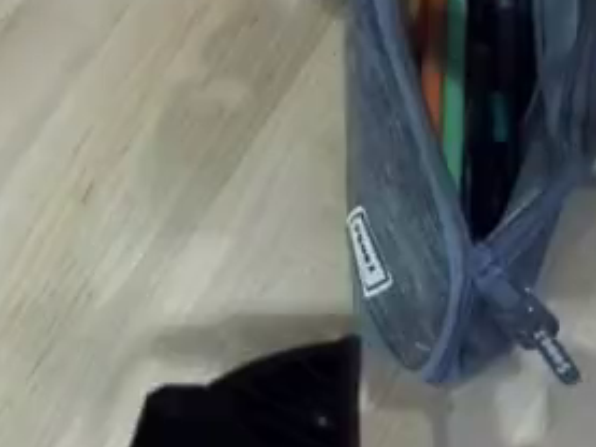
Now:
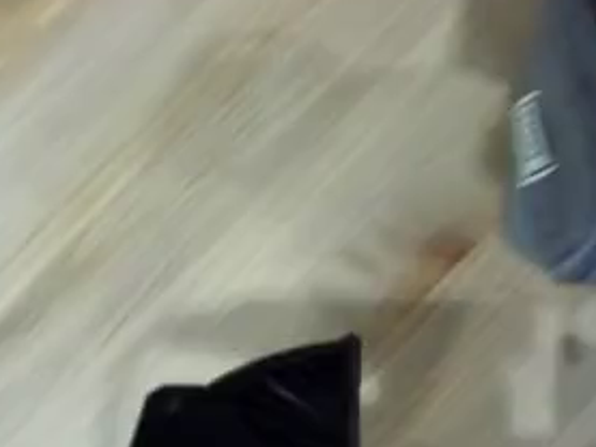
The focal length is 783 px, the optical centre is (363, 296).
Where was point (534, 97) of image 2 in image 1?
[359, 213]
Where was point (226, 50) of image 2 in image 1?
[47, 221]
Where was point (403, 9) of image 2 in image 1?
[215, 139]
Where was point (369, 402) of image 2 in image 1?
out of view
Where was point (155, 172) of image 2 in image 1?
[1, 363]
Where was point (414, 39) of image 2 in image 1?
[233, 167]
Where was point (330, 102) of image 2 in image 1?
[163, 249]
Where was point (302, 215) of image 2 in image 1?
[160, 371]
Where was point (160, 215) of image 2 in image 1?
[15, 406]
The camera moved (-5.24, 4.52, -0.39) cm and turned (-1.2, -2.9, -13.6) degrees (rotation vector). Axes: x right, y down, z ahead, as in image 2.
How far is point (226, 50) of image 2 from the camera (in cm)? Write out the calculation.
Same point in image 1: (47, 221)
Lens distortion: small
Corrected for the turn = (47, 221) rotated by (1.2, 2.9, 13.6) degrees = (119, 140)
Shift in x = 119 - 226 = -107 px
Pixels from centre = 119 - 363 = -244 px
Depth = (focal length * move right - pixels from centre * move ahead) / shift = (783 * (-5.24) - (-244) * (-0.39)) / (-107) = (-4102.92 - 95.16) / (-107) = -4198.08 / (-107) = 39.2 cm
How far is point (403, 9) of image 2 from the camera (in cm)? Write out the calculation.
Same point in image 1: (215, 139)
Lens distortion: small
Corrected for the turn = (215, 139) rotated by (1.2, 2.9, 13.6) degrees = (297, 97)
Shift in x = 297 - 403 = -106 px
Pixels from centre = 297 - 363 = -66 px
Depth = (focal length * move right - pixels from centre * move ahead) / shift = (783 * (-5.24) - (-66) * (-0.39)) / (-106) = (-4102.92 - 25.74) / (-106) = -4128.66 / (-106) = 38.9 cm
